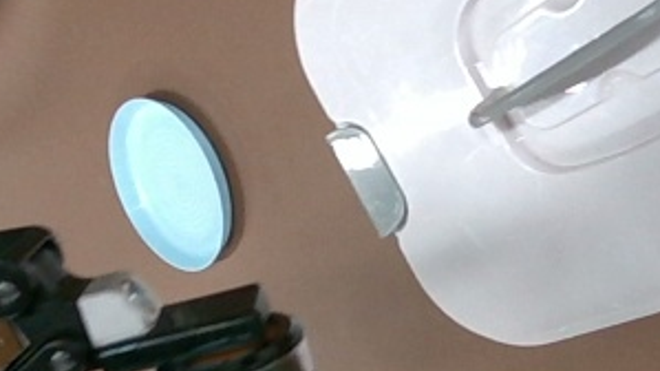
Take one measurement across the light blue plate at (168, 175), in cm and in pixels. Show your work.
True span ≈ 18.0 cm
Opposite edges: (143, 98), (199, 268)
Span in the image = √((199 - 143)² + (268 - 98)²) = 179 px
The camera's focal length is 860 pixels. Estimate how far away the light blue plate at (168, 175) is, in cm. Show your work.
Distance = focal length · true span / span in the image = 860 · 18.0 / 179 = 86.5 cm
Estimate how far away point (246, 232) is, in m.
0.83
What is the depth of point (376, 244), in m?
0.71
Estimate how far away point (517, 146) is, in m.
0.40
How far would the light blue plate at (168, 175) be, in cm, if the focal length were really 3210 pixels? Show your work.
Distance = focal length · true span / span in the image = 3210 · 18.0 / 179 = 322.8 cm
